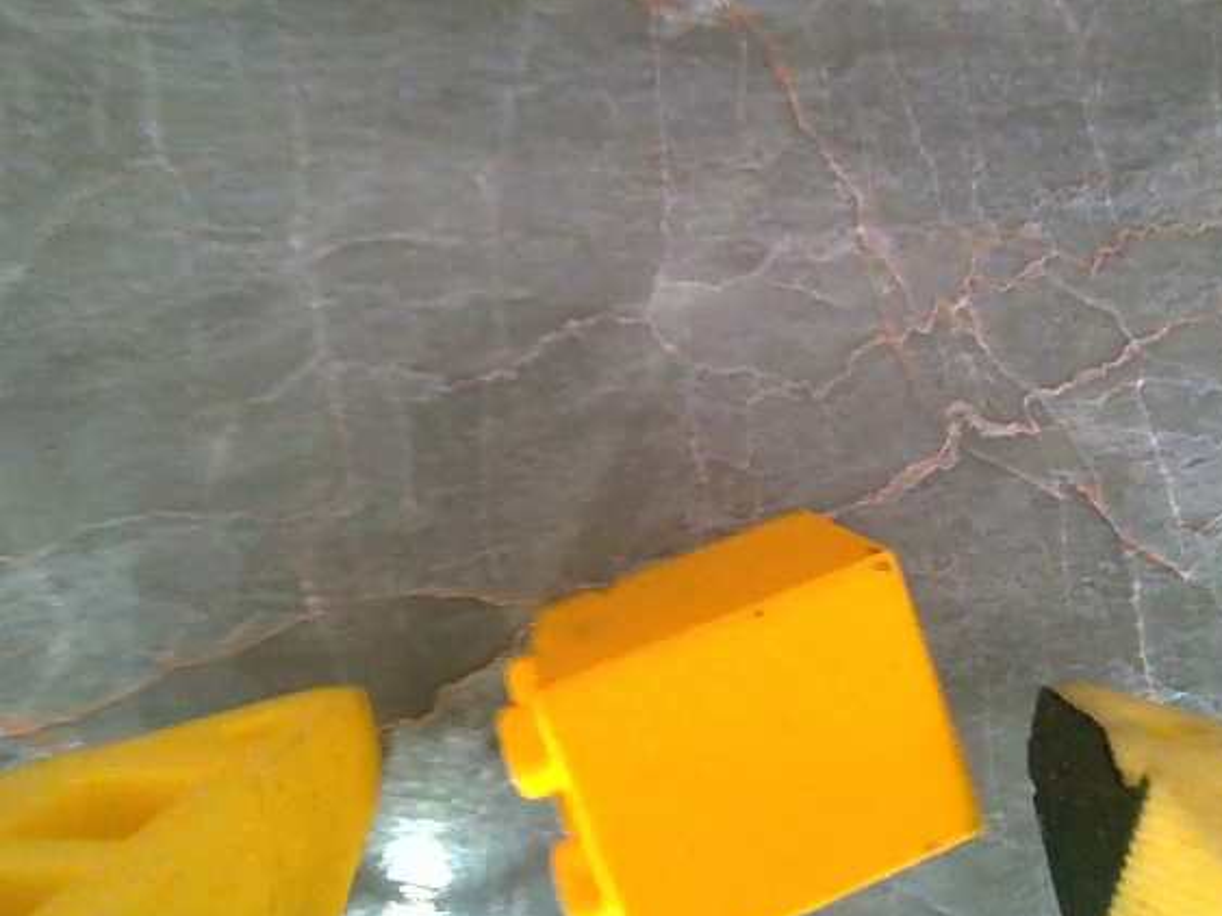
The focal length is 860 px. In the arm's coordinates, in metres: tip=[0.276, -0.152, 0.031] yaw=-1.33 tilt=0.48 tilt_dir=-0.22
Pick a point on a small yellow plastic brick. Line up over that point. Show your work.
Small yellow plastic brick: at (730, 717)
Spot straight below the gripper: (694, 732)
Offset right in the picture: about 0.001 m
Offset up in the picture: about 0.006 m
Picture right, in the arm's axes = (cos(yaw), sin(yaw)) = (cos(-1.33), sin(-1.33)) = (0.238, -0.971)
Picture up, in the arm's axes = (-sin(yaw), cos(yaw)) = (0.971, 0.238)
Move = offset right * picture right + offset up * picture up = 0.001 * (0.238, -0.971) + 0.006 * (0.971, 0.238) = (0.006, 0.000) m
Goal = tip + move = (0.276, -0.152) + (0.006, 0.000) = (0.282, -0.152) m
Length of the move = sqrt(0.006^2 + 0.000^2) = 0.006 m
Lined up to begin with (within 0.02 m)? 0.006 < 0.02, so yes
